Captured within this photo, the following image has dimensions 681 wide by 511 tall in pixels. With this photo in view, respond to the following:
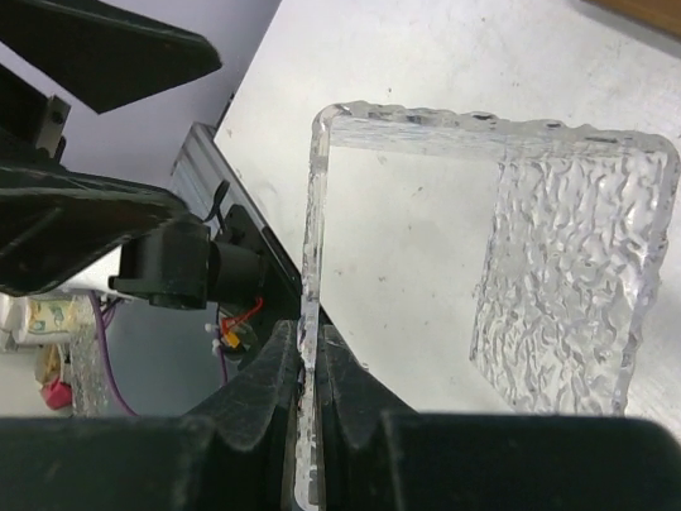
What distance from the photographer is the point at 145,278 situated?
41.6cm

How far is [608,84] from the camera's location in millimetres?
313

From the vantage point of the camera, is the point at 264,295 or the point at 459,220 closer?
the point at 459,220

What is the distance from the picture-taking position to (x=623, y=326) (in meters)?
0.149

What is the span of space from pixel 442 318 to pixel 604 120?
0.540ft

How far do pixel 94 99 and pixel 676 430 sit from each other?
12.77 inches

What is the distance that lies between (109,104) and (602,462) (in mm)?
229

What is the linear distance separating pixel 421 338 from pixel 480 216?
0.100m

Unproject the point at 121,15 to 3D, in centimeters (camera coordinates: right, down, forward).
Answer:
(-7.8, -8.6, 17.5)

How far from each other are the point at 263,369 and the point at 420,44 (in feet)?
1.286

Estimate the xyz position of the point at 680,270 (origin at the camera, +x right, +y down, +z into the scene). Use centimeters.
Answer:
(18.0, 0.8, 27.0)

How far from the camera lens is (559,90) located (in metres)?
0.335

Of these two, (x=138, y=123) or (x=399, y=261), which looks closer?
(x=399, y=261)

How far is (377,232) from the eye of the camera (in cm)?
43.1

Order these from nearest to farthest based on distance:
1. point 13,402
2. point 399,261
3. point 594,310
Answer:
point 594,310
point 399,261
point 13,402

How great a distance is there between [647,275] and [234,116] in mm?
574

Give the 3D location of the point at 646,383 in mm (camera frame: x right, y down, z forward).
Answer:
(165, 69, 272)

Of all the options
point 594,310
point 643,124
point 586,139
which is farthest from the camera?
point 643,124

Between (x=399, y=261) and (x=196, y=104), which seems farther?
(x=196, y=104)

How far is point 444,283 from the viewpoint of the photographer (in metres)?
0.374

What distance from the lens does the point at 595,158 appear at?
154 millimetres

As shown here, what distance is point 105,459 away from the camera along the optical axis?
30 millimetres

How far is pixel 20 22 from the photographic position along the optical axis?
0.177m
